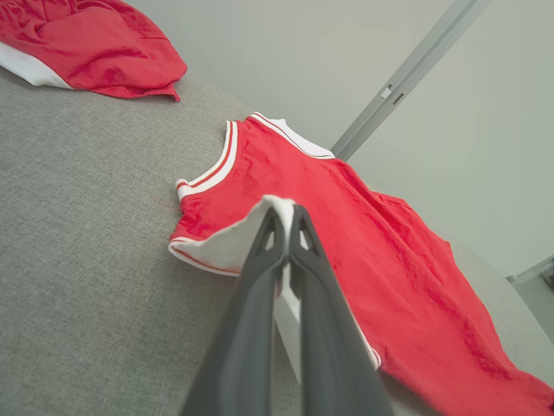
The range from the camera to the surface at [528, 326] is 19 in.
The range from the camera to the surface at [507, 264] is 41 in.
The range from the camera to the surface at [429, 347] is 10 in.
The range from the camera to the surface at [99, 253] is 7 in.
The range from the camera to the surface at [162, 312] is 7 in.
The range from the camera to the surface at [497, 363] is 11 in.
